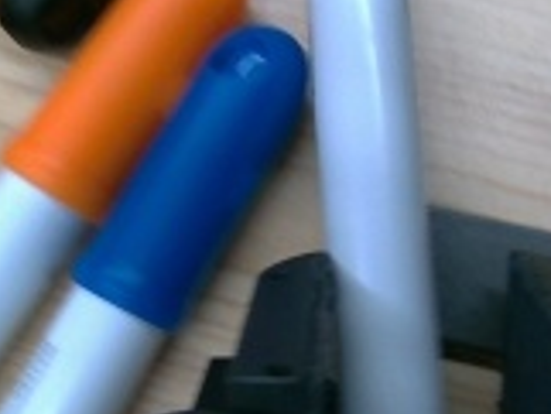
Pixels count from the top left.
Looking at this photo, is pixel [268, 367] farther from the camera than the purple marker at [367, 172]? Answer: No
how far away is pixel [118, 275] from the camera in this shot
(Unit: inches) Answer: 4.2 in
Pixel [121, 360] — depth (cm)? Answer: 10.6 cm
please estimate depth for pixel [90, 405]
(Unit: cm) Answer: 10.5 cm
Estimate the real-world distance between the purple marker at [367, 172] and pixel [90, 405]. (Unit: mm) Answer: 51 mm
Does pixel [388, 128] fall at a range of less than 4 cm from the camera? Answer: No
